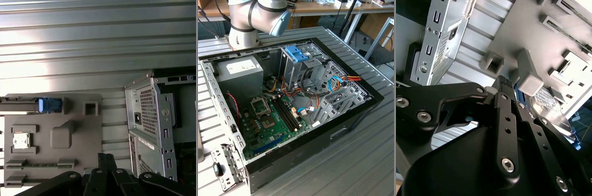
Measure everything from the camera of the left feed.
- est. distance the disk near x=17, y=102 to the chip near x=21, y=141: 16.7 centimeters
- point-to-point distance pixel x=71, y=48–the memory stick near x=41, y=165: 27.2 centimeters
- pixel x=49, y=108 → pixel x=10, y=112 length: 5.1 centimeters
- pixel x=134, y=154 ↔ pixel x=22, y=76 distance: 30.4 centimeters
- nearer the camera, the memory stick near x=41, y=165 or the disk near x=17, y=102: the disk
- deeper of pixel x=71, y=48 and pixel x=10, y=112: pixel x=71, y=48
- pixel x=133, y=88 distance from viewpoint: 35.0 centimeters
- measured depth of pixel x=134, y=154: 33.7 centimeters
